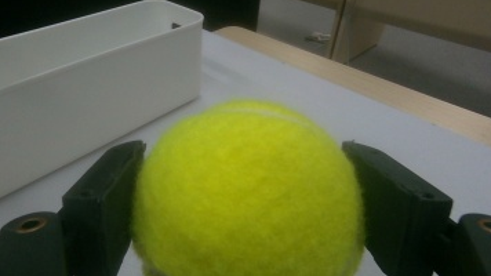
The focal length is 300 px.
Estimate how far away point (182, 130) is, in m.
0.083
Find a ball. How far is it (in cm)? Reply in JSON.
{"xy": [248, 211], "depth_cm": 6.7}
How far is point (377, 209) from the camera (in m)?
0.079
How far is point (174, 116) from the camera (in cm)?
33.6
